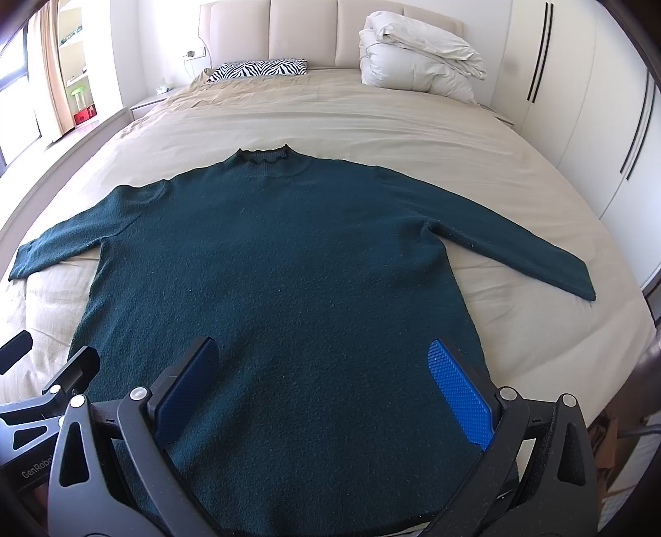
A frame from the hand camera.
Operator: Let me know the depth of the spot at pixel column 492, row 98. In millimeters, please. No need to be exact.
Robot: 1666 millimetres
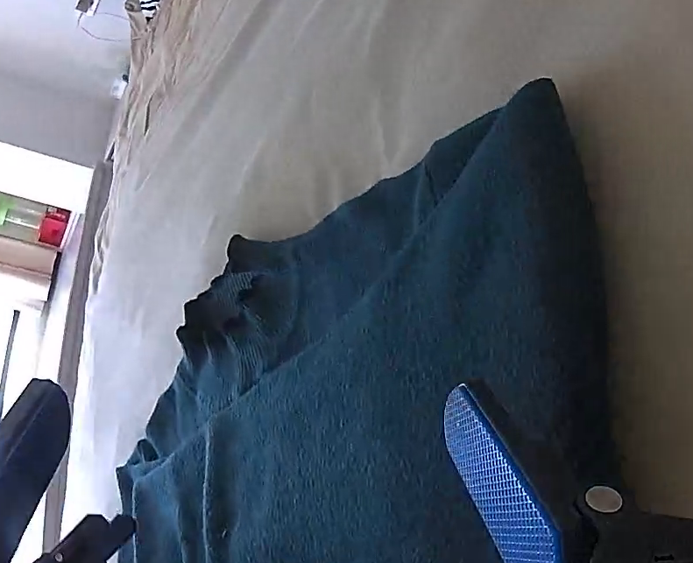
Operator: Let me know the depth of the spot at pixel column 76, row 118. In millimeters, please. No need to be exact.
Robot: 2237 millimetres
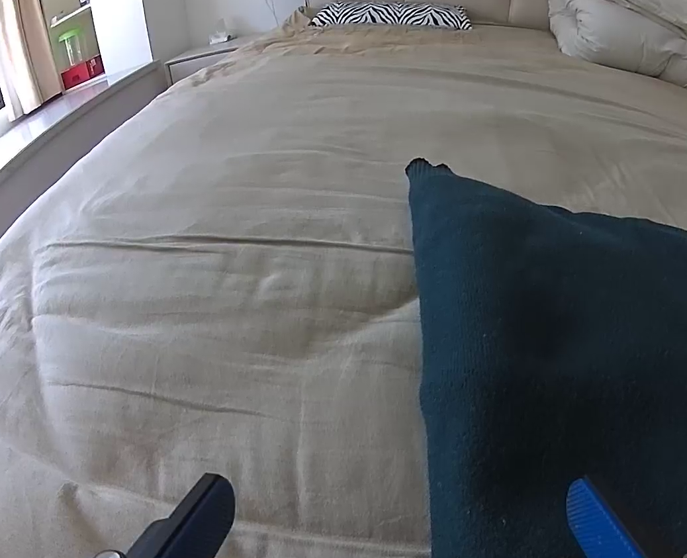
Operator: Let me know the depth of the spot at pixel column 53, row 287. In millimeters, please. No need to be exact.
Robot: 316 millimetres
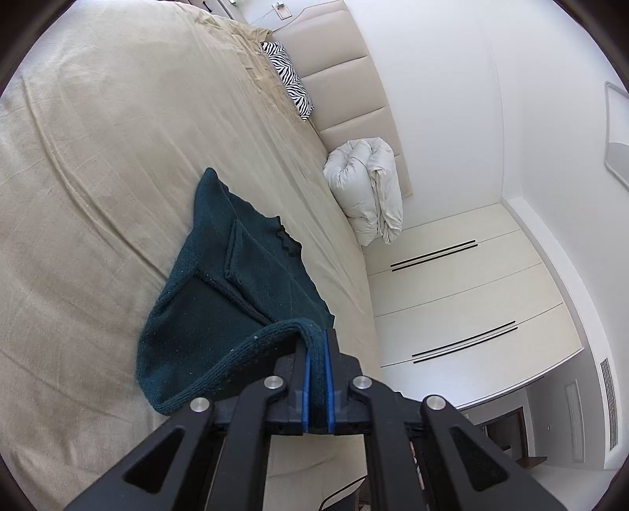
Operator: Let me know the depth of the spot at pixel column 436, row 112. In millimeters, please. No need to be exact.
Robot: 1616 millimetres
